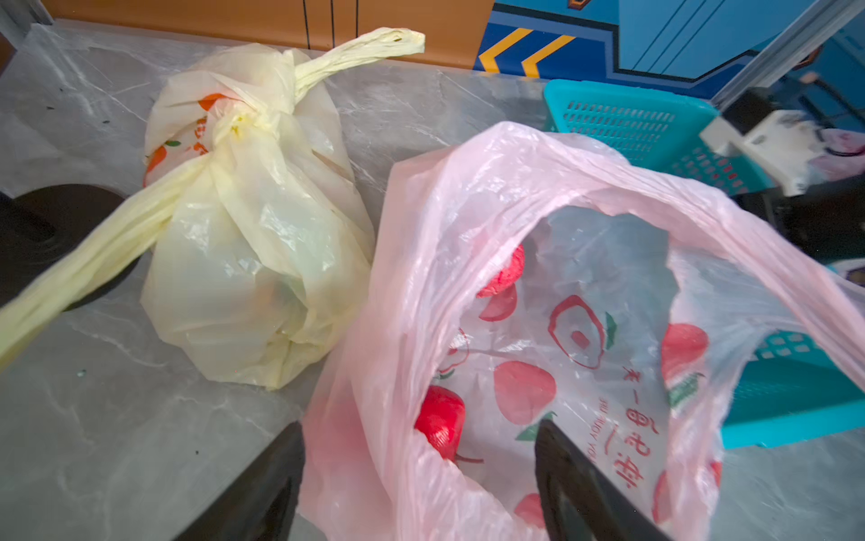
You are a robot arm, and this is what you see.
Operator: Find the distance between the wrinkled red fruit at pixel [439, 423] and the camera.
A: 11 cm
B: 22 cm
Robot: B: 22 cm
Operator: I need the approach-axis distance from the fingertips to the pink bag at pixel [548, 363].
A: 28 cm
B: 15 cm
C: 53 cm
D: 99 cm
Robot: B: 15 cm
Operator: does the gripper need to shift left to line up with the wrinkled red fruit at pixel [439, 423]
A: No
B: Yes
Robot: A: No
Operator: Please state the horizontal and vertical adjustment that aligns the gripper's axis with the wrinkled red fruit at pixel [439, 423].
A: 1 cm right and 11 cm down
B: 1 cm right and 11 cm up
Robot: A: 1 cm right and 11 cm down
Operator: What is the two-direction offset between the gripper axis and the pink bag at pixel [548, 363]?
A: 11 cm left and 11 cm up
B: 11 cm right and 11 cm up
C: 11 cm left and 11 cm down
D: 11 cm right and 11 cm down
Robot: D: 11 cm right and 11 cm down
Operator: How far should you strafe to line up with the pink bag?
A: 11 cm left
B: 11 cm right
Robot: B: 11 cm right
